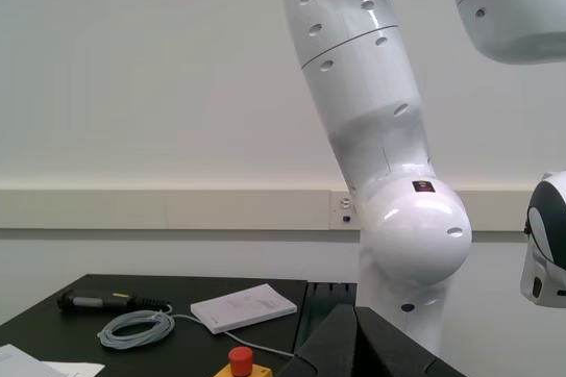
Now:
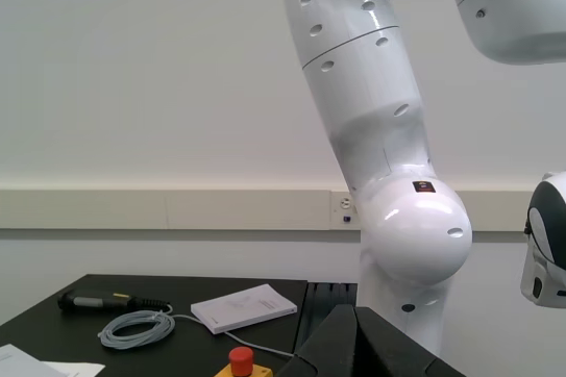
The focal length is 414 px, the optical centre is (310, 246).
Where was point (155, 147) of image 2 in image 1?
[63, 70]
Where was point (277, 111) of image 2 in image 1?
[203, 26]
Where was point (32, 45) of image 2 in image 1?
out of view
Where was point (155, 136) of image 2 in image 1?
[62, 57]
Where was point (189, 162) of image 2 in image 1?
[105, 89]
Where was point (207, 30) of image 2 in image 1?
out of view
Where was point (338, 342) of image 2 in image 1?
on the gripper
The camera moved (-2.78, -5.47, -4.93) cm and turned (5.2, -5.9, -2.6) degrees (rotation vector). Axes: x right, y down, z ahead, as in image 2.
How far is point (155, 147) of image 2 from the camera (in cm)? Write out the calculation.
Match in image 1: (63, 70)
Lens distortion: small
With the camera's turn undone = (63, 70) rotated by (-5.2, 5.9, 2.6) degrees = (131, 111)
Shift in y = 111 - 147 = -36 px
Pixels from centre = 111 - 246 = -135 px
Depth = (focal length × move down - pixels from centre × move ahead) / shift = (414 × (-5.47) - (-135) × (-4.93)) / (-36) = (-2264.58 - 665.55) / (-36) = -2930.13 / (-36) = 81.4 cm
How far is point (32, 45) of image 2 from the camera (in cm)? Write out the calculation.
Match in image 1: out of view, so can't triangulate
Estimated depth ≈ 74.7 cm
